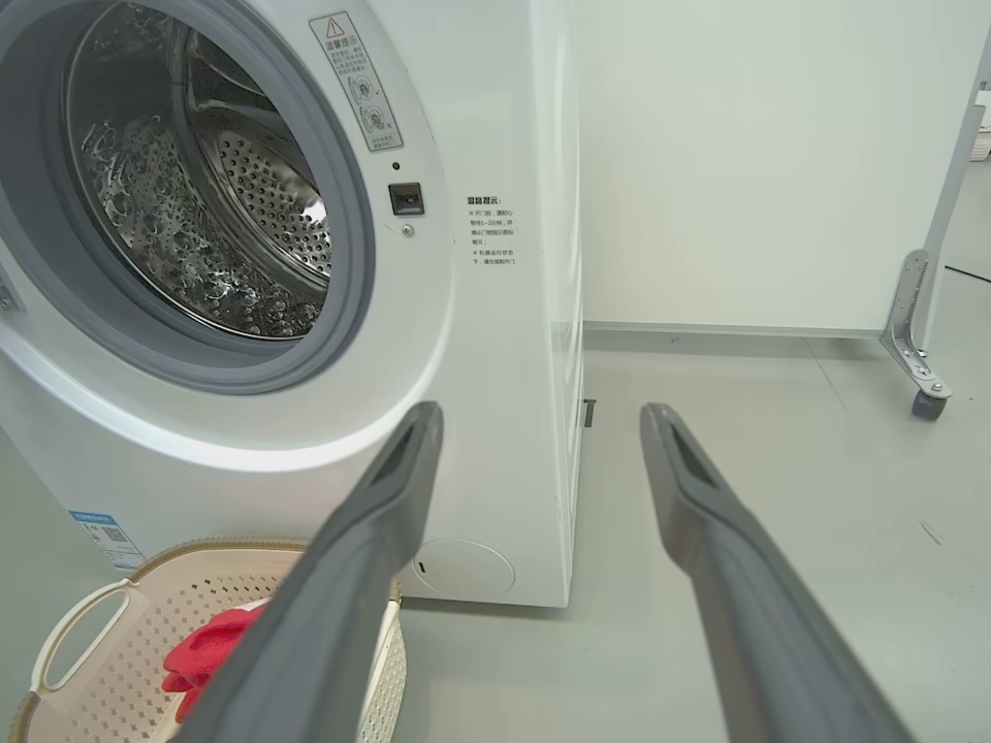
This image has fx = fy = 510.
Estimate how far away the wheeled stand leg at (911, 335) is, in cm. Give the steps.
Physical size ≈ 24.3 cm
Opposite edges: (901, 273), (925, 419)
Size in the image = √((925 − 901)² + (419 − 273)²) = 148 px
Depth = focal length × physical size / size in the image = 510 × 24.3 / 148 = 83.7 cm
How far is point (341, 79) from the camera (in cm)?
29.6
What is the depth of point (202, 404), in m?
0.462
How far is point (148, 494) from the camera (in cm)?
51.7
